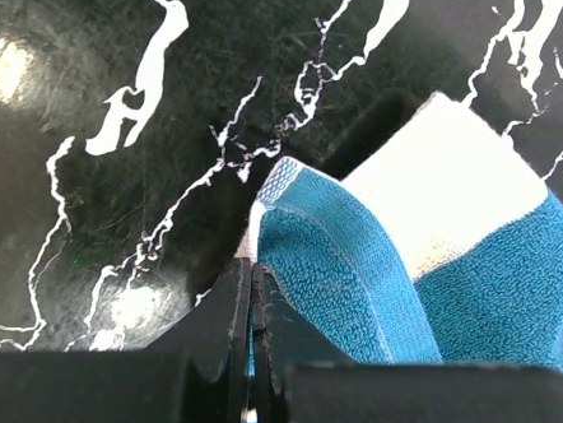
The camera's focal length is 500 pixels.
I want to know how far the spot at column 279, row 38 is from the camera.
157mm
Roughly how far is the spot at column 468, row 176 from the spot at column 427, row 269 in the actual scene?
35mm
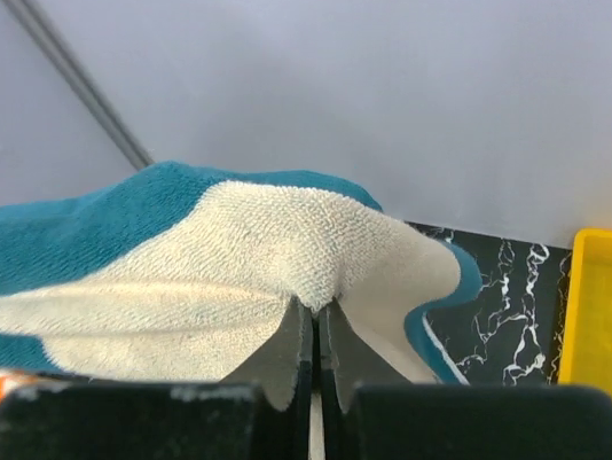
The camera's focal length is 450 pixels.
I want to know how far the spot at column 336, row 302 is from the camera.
133mm
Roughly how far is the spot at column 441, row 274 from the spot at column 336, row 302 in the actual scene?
55mm
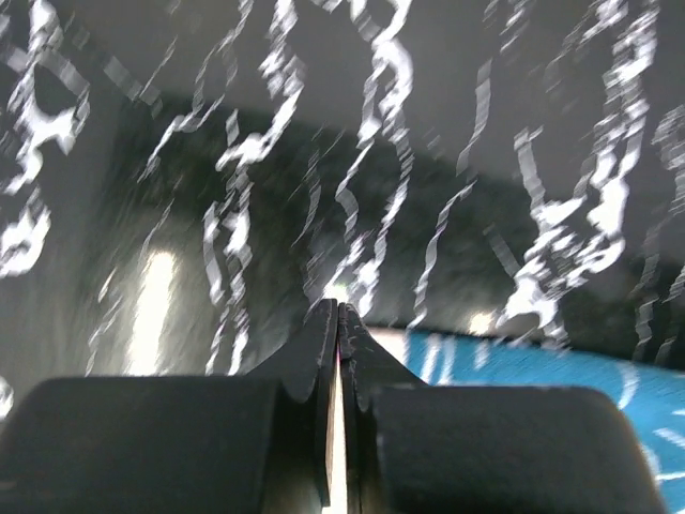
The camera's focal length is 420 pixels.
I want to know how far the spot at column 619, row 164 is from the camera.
225mm
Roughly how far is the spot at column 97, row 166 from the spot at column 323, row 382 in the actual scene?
160mm
